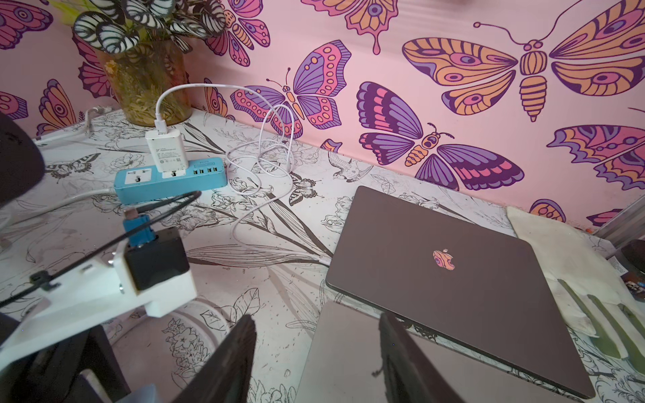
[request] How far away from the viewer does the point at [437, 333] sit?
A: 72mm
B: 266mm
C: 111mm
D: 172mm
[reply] B
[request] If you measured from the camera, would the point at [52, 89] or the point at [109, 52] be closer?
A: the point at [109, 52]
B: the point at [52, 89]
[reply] A
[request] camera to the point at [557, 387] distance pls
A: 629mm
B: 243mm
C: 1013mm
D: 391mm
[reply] B
